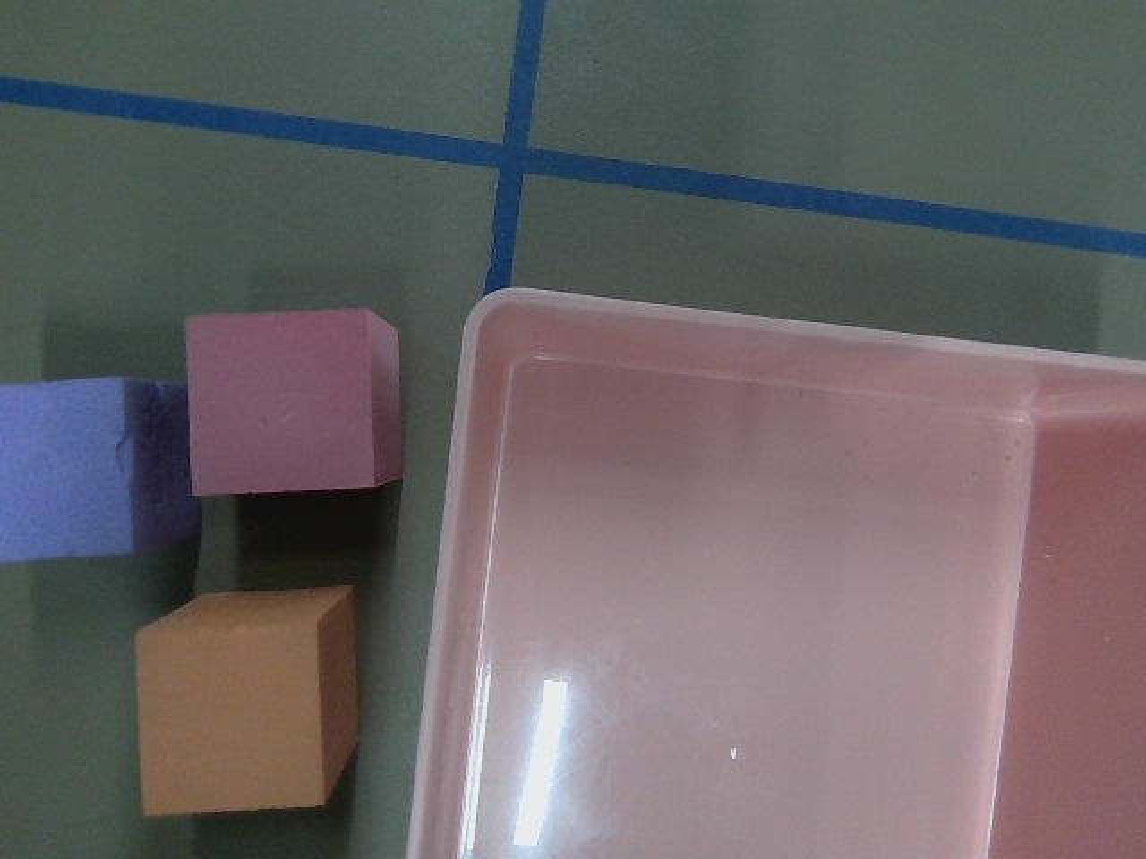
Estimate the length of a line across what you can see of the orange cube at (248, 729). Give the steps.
Real size ≈ 7.8 cm
Opposite edges: (242, 594), (253, 808)
Size in the image = √((253 - 242)² + (808 - 594)²) = 214 px
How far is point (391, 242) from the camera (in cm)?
33.6
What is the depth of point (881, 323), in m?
0.350
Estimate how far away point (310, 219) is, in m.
0.334
